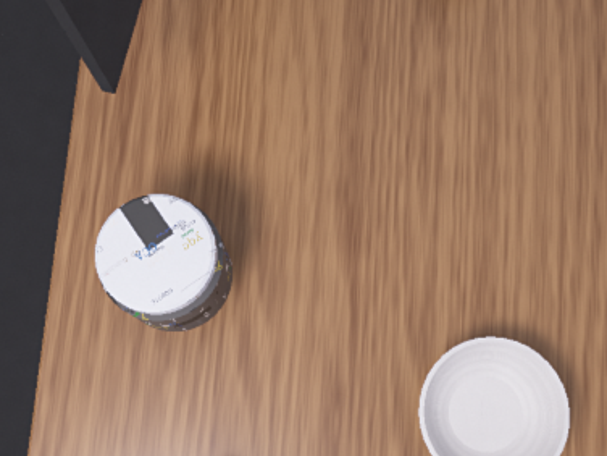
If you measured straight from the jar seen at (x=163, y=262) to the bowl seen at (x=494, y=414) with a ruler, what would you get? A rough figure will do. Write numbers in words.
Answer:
Two hundred forty-three millimetres.
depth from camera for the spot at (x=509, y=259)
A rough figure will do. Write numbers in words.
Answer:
Six hundred twenty-seven millimetres.
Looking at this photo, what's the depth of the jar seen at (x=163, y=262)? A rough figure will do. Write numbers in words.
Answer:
Five hundred thirty-two millimetres.
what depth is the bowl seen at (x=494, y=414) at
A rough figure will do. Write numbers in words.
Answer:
Six hundred one millimetres.
